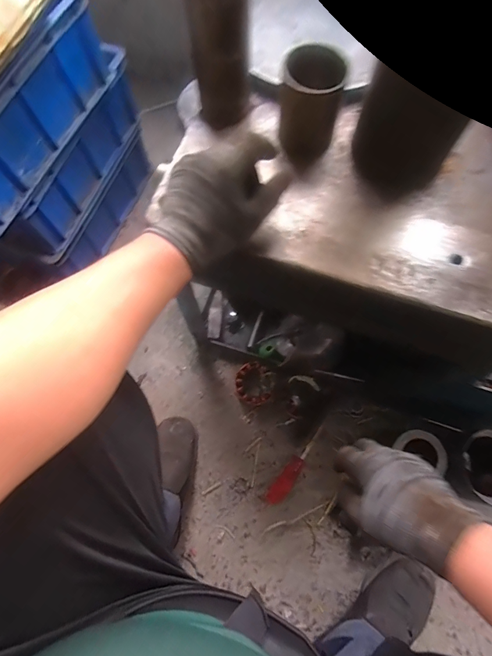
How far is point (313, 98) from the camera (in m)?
0.384
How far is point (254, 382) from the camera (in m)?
0.765
